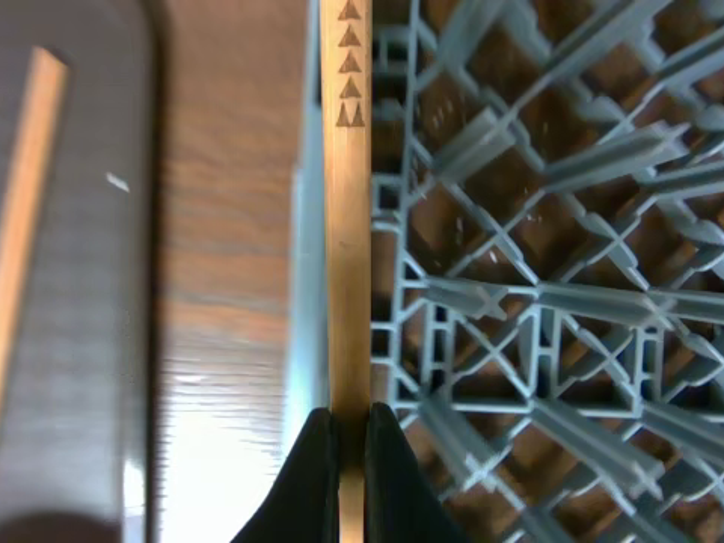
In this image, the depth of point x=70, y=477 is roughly 23.0 cm.
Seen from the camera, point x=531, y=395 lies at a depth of 22.9 cm.
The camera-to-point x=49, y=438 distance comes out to 22.9 cm.
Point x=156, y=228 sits 23.3 cm from the camera.
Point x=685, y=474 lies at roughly 24.1 cm from the camera.
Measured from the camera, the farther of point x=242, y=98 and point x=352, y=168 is point x=242, y=98.
